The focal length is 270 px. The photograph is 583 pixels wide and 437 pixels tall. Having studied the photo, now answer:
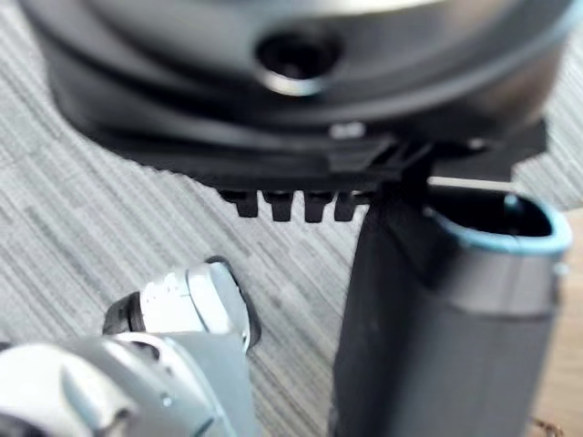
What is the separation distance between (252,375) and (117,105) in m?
0.559

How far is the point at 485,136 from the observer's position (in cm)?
4.1

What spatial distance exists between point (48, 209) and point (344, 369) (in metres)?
0.644

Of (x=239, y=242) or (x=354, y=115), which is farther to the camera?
(x=239, y=242)

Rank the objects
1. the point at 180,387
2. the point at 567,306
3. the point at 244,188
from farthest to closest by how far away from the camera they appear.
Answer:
1. the point at 567,306
2. the point at 180,387
3. the point at 244,188

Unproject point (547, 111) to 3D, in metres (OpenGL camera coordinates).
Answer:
(0.895, 0.468, -0.979)

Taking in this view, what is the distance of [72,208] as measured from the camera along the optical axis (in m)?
0.501

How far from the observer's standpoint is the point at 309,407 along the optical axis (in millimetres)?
542

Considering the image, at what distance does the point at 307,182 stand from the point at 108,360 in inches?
4.84

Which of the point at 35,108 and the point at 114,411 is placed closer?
the point at 114,411

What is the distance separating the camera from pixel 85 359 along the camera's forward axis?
0.109 metres

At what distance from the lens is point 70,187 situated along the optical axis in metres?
0.507

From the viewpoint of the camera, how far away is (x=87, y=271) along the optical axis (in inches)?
19.13

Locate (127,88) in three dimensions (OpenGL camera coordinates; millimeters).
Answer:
(-34, 29, -52)

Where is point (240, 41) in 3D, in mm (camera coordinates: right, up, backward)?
(-12, 36, -49)

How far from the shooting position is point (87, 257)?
1.611 ft

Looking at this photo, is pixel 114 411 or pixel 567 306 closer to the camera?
pixel 114 411

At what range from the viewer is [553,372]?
0.437 meters

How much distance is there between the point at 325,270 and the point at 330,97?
1.912 ft

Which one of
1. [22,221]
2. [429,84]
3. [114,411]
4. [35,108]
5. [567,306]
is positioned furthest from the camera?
[35,108]

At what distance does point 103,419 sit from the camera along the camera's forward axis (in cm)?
9.6

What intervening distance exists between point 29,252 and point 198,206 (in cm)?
29.3

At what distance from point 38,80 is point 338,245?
0.718 metres
